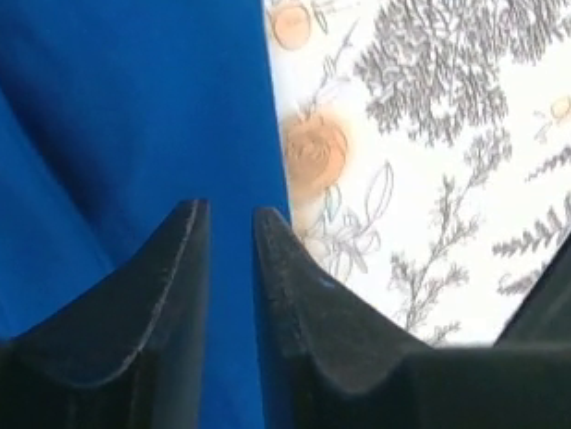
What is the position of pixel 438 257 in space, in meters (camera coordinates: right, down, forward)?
(0.053, 0.015, 0.261)

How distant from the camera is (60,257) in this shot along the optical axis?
0.21m

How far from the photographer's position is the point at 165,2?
7.33 inches

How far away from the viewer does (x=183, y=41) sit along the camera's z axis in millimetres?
192

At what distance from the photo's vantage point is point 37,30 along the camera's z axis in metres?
0.18

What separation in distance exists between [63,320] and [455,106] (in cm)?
17.1

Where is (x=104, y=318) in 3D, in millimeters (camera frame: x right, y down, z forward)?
(-21, 12, 86)

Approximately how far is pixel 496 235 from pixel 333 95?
3.53 inches

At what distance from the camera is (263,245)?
0.12m

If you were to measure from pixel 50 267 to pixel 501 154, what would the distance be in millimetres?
150

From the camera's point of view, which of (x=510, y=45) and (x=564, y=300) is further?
(x=564, y=300)

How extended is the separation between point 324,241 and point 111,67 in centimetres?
9.1

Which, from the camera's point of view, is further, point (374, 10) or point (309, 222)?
point (309, 222)

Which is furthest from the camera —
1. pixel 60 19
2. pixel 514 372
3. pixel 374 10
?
pixel 374 10

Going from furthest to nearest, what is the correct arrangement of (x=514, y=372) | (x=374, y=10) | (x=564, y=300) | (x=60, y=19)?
(x=564, y=300) > (x=374, y=10) > (x=60, y=19) > (x=514, y=372)

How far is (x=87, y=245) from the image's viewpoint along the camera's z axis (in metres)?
0.21

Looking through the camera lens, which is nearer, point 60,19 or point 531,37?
point 60,19

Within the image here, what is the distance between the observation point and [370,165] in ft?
0.76

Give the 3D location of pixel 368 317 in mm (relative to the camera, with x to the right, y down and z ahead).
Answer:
(10, 12, 92)

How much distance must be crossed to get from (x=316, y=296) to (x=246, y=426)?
183mm

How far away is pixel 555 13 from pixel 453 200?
6.8 centimetres

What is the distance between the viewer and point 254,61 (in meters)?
0.20

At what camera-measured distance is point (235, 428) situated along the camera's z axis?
26.7 cm
